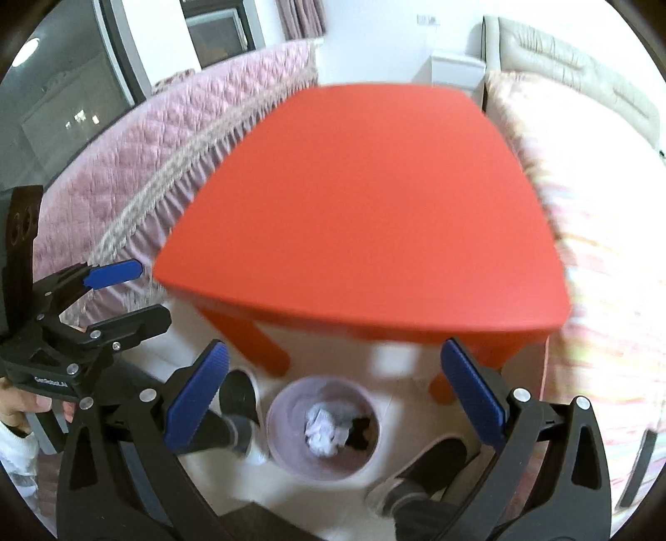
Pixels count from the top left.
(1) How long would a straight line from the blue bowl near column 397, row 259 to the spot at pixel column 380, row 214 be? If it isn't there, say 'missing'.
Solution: missing
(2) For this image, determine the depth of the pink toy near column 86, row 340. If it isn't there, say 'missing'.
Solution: missing
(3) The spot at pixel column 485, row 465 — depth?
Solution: 31.6 centimetres
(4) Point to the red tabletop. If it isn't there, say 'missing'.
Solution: column 375, row 208
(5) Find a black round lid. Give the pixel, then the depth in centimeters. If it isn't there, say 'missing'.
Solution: missing
